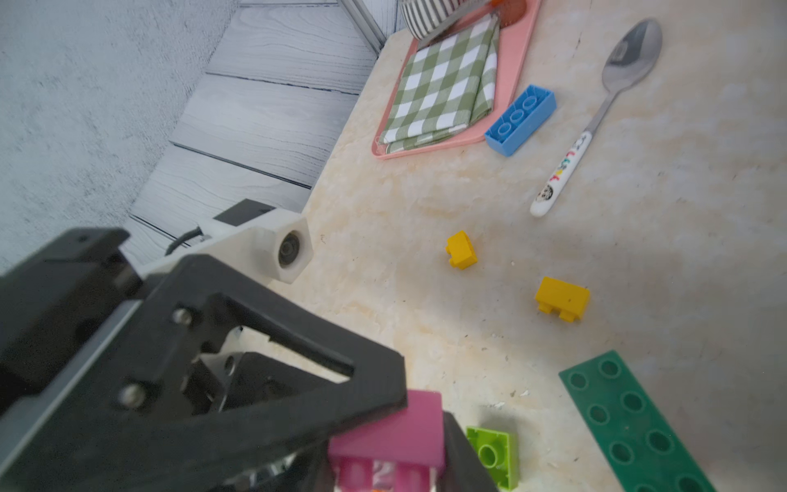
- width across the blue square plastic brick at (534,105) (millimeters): 36
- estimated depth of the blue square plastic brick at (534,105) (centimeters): 27.0
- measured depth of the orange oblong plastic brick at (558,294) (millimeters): 208
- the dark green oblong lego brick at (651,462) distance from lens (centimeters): 12.3
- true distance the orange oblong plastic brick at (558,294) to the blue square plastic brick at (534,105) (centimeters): 17.8
